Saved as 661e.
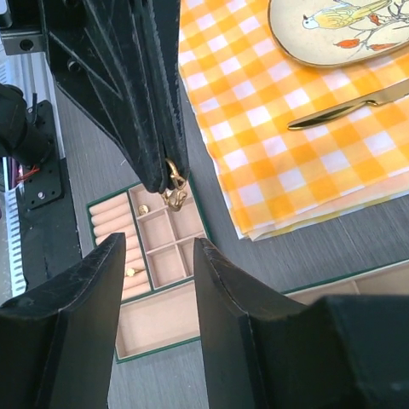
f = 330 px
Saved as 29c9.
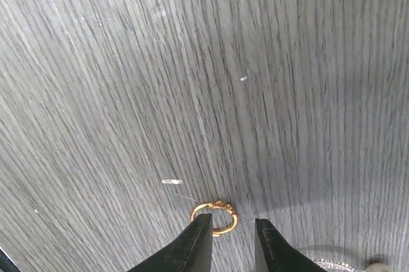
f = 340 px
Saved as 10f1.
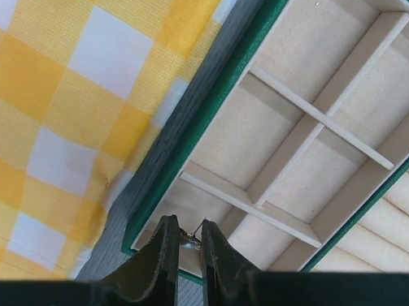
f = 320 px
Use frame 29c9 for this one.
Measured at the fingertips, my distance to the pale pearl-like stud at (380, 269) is 9 cm.
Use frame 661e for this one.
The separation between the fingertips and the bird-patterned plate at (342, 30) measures 44 cm.
